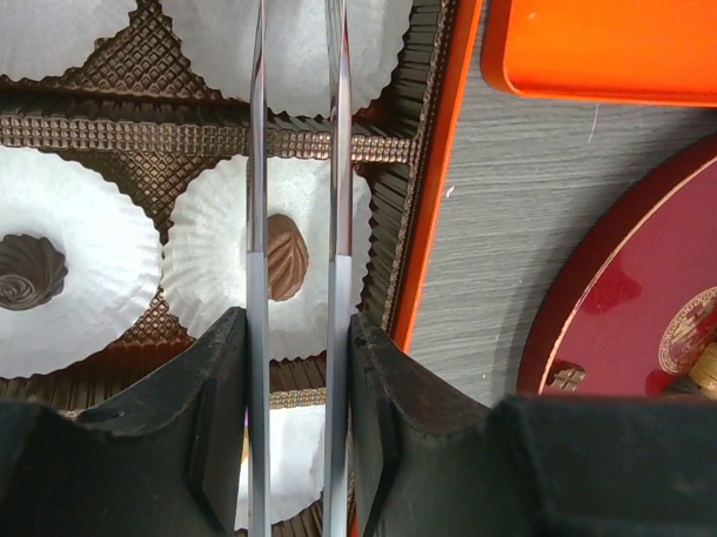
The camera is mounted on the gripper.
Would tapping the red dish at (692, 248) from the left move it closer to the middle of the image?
no

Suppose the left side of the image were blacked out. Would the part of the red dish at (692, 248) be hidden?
no

